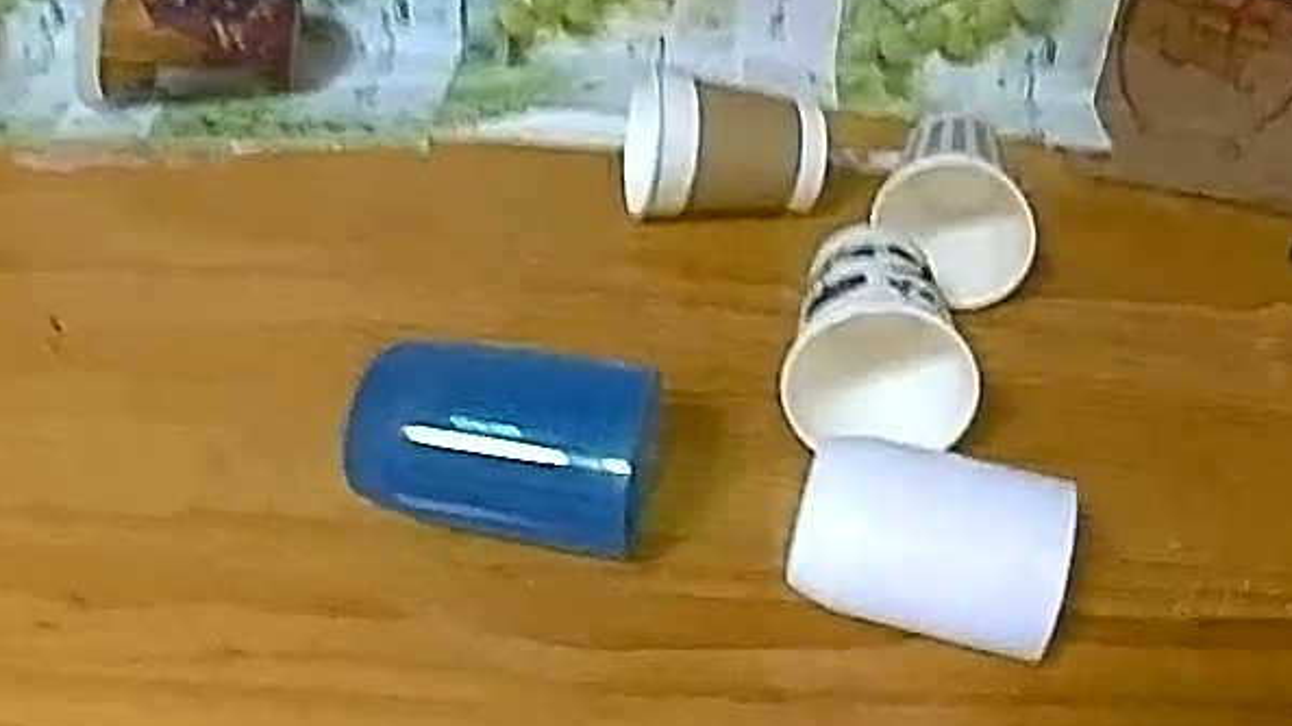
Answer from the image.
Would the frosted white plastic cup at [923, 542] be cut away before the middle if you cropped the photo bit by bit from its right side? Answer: yes
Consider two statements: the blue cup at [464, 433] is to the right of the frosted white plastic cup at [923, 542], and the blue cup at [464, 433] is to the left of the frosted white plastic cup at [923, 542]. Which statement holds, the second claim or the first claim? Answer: the second claim
